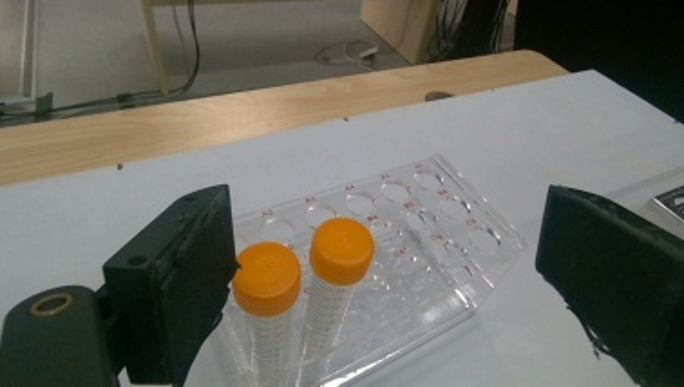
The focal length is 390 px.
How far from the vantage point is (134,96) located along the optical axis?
4.973 ft

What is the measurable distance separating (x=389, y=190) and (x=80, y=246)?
0.20 meters

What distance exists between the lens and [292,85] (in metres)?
0.45

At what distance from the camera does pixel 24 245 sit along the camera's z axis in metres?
0.25

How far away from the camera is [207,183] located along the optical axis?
305 mm

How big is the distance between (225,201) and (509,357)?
0.718 ft

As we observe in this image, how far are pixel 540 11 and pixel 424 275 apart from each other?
1448mm

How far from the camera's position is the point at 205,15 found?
2090mm

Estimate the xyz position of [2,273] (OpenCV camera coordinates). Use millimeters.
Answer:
(-201, 48, 232)

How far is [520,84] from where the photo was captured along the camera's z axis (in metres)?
0.54

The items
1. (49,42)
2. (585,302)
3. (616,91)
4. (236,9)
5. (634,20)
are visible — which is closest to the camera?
(585,302)

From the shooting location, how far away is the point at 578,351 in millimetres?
245

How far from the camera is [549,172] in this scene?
37.0cm

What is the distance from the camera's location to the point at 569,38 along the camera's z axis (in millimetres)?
1224

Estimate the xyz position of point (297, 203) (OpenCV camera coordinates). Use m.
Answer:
(-0.023, 0.005, 0.207)

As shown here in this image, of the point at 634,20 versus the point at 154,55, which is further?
the point at 154,55

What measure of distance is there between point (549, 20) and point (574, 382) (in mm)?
1366

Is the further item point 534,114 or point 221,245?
point 534,114

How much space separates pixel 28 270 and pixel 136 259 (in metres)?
0.23

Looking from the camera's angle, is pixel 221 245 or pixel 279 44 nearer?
pixel 221 245

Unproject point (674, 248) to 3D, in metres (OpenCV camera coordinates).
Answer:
(0.057, 0.009, 0.066)

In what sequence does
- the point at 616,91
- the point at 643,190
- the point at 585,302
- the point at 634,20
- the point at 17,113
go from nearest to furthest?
1. the point at 585,302
2. the point at 643,190
3. the point at 616,91
4. the point at 634,20
5. the point at 17,113

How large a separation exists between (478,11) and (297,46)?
3.014 feet
